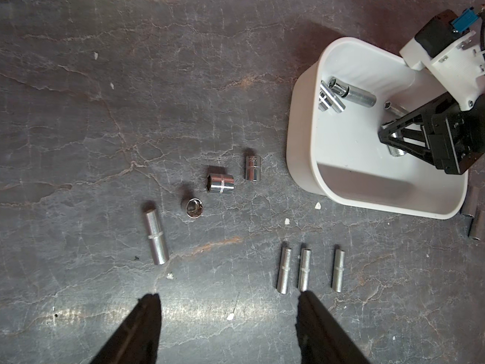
* **the socket at [396, 151] horizontal side vs hand:** right
* **the socket at [396, 151] forward separation from the jaw tips along the gripper's axis:** 26.2 centimeters
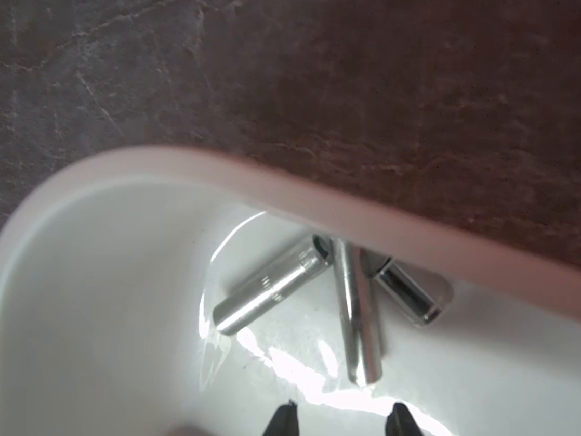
* **the short socket at [406, 293] horizontal side vs hand:** right
* **the thick long socket at [271, 288] forward separation from the jaw tips along the gripper's axis:** 3.8 centimeters
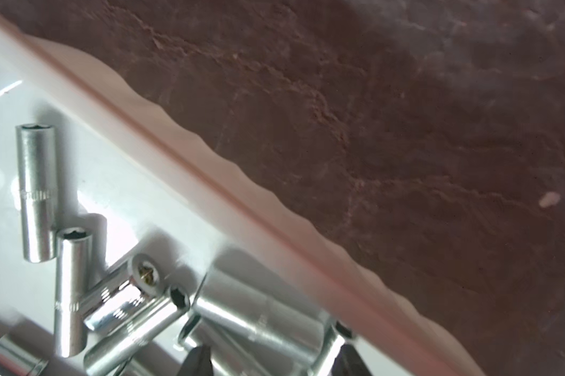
* **the socket at [243, 370] horizontal side vs hand:** left
* **the socket at [243, 370] forward separation from the jaw tips along the gripper's axis:** 2.9 centimeters
